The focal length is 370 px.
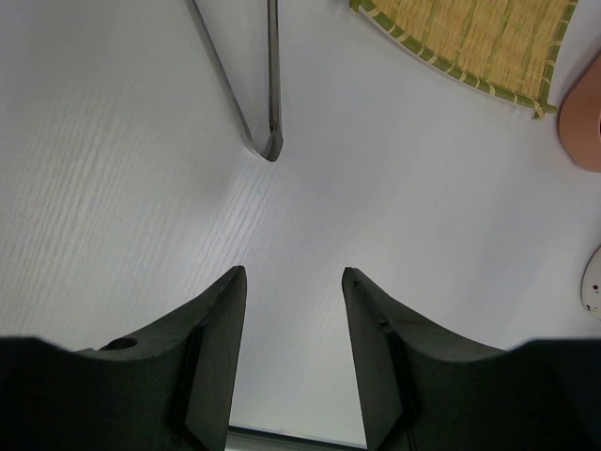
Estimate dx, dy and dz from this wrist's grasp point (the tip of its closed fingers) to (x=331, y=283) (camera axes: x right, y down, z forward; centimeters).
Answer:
(2.7, 2.8, 16.8)

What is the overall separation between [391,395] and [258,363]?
254 millimetres

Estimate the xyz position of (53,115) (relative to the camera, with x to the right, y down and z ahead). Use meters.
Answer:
(-0.154, -0.071, 0.225)

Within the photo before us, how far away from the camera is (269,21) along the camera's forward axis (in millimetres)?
251

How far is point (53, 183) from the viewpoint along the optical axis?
0.233 m

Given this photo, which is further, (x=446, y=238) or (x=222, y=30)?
(x=446, y=238)

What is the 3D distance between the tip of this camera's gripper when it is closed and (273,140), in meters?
0.150

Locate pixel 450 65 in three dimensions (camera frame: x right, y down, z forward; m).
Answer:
(0.121, -0.134, 0.296)

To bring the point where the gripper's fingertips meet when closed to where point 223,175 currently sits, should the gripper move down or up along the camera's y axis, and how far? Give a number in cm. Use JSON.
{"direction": "up", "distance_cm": 5.9}

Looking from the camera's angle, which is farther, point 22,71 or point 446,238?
point 446,238

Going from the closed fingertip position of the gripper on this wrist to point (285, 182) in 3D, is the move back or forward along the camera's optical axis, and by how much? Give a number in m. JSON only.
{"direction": "forward", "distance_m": 0.135}

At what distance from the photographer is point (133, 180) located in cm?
24.8

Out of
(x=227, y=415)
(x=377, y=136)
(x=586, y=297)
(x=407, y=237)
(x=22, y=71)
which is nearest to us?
(x=227, y=415)

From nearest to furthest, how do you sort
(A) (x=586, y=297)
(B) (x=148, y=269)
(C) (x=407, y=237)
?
(B) (x=148, y=269)
(C) (x=407, y=237)
(A) (x=586, y=297)

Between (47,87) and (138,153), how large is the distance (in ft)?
0.204

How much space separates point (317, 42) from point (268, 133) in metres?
0.076

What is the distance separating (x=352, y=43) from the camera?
10.83 inches

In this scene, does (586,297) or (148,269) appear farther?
(586,297)

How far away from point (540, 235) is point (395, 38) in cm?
26.5

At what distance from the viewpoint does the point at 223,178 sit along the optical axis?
0.268m

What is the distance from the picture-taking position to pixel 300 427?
344 millimetres

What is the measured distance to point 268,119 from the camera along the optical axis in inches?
10.55

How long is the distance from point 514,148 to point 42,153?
15.26 inches

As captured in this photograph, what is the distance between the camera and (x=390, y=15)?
26.8 cm

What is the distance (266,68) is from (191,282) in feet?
0.547

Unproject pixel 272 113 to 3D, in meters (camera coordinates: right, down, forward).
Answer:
(-0.021, -0.084, 0.266)

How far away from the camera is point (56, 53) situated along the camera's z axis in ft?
0.716
